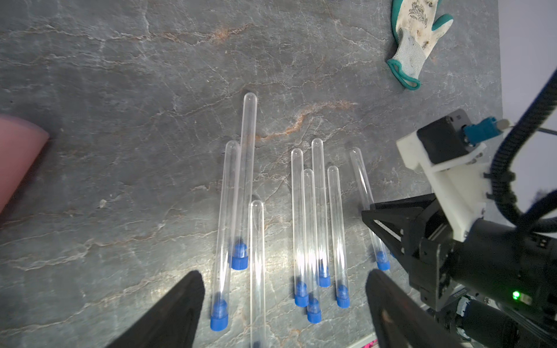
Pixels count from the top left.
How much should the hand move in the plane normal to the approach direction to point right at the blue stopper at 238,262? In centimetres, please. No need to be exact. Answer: left: 4 cm; down: 6 cm
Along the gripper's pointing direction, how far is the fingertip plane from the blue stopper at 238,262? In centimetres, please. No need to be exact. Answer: 6 cm
